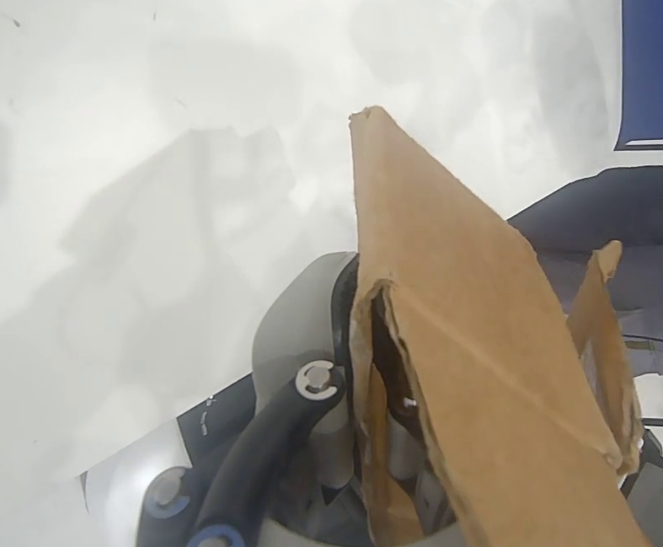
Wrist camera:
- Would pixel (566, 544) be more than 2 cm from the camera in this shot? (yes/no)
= Yes
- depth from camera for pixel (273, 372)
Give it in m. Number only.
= 0.101
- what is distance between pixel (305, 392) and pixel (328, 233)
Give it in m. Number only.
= 0.190
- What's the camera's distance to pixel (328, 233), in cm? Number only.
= 26.8
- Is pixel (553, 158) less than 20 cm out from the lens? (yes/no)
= No
